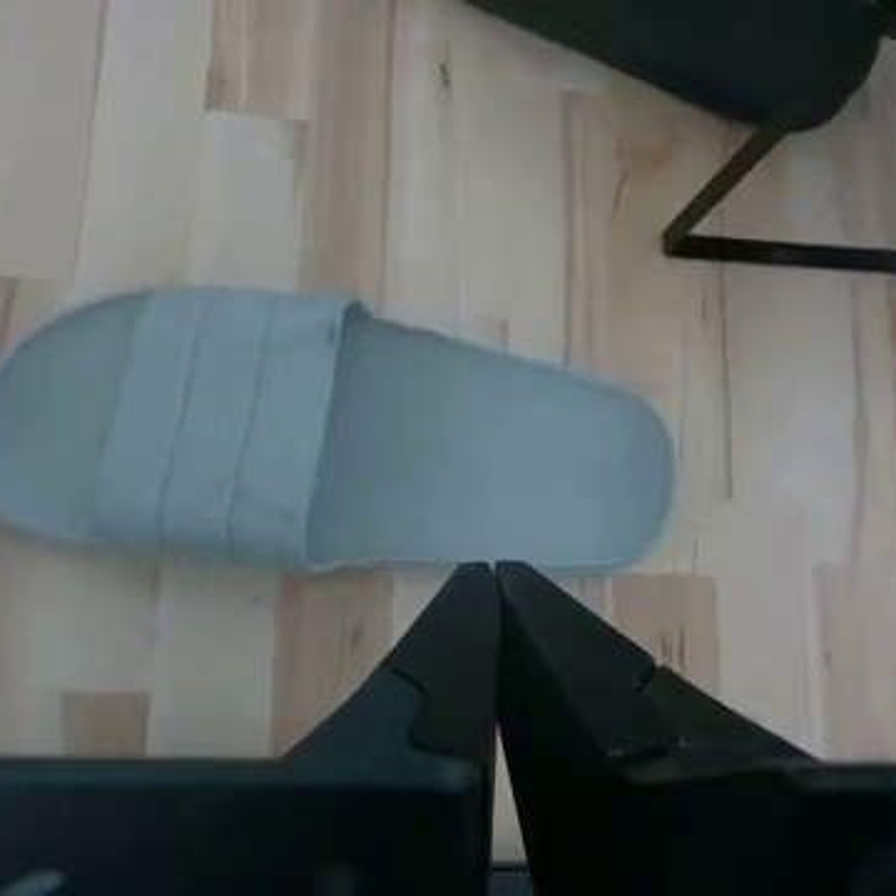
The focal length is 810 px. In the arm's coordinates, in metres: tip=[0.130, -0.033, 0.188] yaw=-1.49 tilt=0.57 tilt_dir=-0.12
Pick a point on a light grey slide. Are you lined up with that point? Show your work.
Light grey slide: at (314, 466)
Spot straight below the gripper: (375, 605)
Offset right in the image ≈ -0.025 m
Offset up in the image ≈ 0.041 m
Image right, in the arm's axes = (cos(yaw), sin(yaw)) = (cos(-1.49), sin(-1.49)) = (0.081, -0.997)
Image up, in the arm's axes = (-sin(yaw), cos(yaw)) = (0.997, 0.081)
Move = offset right * image right + offset up * image up = -0.025 * (0.081, -0.997) + 0.041 * (0.997, 0.081) = (0.039, 0.028) m
New position = tip + move = (0.130, -0.033) + (0.039, 0.028) = (0.169, -0.005) m
Length of the move = sqrt(0.039^2 + 0.028^2) = 0.048 m
Lined up (within 0.02 m)? 0.048 >= 0.02, so no
